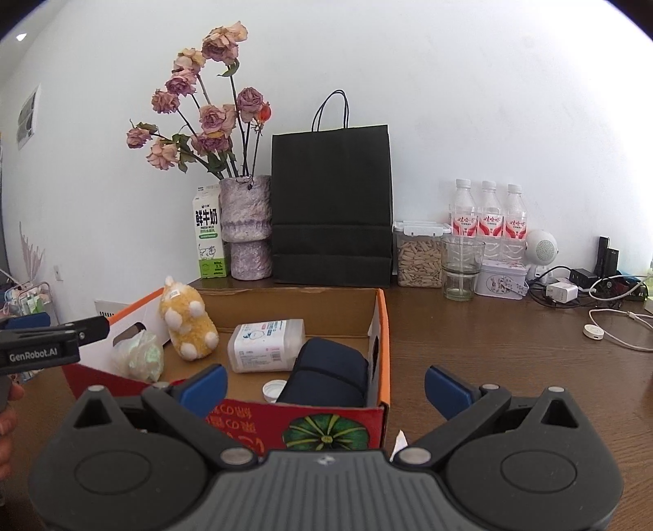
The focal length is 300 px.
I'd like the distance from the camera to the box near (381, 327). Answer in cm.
about 28.7 cm

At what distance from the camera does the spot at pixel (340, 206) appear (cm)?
about 59.1 cm

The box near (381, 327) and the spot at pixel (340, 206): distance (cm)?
about 36.9 cm

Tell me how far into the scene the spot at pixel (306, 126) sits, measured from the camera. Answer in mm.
about 653 mm

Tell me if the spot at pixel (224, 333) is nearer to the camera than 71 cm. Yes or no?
yes

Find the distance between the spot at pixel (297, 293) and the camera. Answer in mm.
about 403 mm

